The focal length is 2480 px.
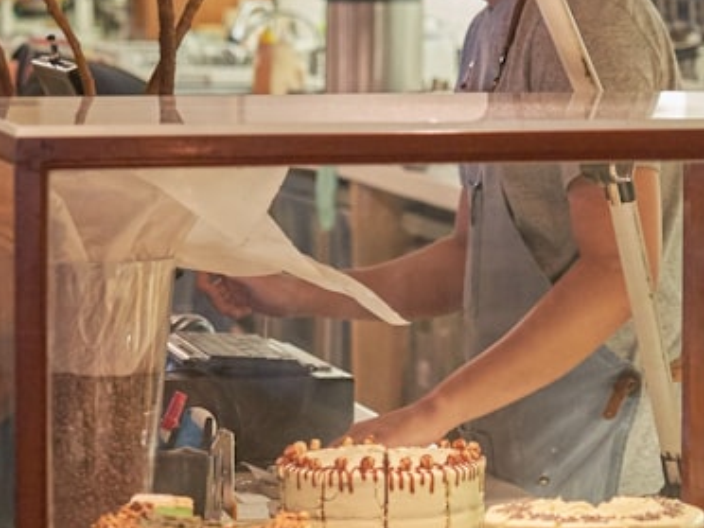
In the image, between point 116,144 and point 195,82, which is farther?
point 195,82

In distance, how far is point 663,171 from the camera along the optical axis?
6.15ft

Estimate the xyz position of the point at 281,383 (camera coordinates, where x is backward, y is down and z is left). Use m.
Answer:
(-2.06, 0.10, 0.06)

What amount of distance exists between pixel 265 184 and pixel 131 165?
126 millimetres

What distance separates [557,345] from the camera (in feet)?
6.37

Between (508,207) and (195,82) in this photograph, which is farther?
(195,82)

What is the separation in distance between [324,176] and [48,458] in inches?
12.0

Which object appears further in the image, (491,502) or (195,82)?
(195,82)

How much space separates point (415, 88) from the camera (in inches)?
288

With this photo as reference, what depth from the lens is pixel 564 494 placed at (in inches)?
77.1

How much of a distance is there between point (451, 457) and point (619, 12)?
808 millimetres

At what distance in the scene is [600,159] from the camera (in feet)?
5.87

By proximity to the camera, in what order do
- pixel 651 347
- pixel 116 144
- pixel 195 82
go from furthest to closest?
1. pixel 195 82
2. pixel 651 347
3. pixel 116 144

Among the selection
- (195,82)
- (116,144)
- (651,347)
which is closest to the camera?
(116,144)

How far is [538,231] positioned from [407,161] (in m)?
0.26

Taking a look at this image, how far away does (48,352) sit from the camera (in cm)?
172

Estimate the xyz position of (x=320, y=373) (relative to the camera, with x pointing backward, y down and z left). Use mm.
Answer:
(-2054, 91, 26)

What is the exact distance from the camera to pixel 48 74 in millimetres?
3666

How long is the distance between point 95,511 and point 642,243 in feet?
1.59

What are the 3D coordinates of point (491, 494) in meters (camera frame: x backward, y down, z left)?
(-1.99, 0.18, -0.11)

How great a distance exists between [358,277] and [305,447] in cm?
15

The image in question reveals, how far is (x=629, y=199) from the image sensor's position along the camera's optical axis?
190 centimetres

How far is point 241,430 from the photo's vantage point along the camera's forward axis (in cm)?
204
